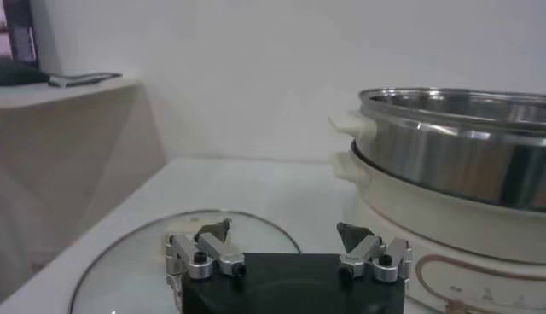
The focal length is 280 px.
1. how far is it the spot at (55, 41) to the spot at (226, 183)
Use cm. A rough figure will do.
58 centimeters.
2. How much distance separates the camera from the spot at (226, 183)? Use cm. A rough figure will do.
62 centimeters.
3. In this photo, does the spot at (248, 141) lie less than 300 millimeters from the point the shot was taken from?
No.
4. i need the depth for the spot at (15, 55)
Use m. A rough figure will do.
0.70 meters.
